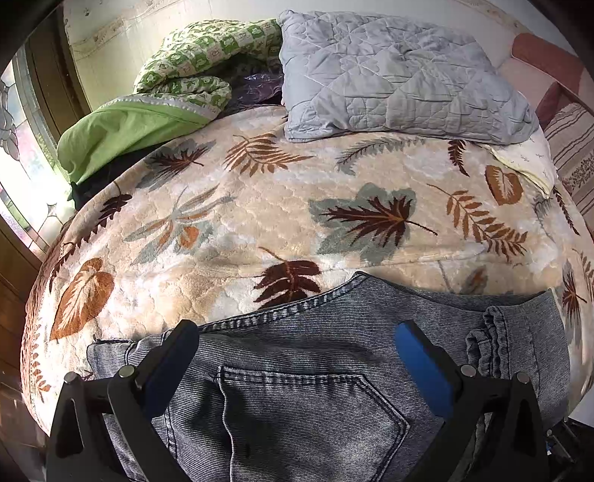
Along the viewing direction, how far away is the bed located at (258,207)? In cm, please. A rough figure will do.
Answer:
29 cm
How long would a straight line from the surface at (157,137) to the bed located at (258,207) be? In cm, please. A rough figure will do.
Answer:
30 cm
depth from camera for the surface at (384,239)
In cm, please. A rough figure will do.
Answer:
24 cm
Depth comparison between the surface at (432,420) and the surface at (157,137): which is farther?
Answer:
the surface at (157,137)
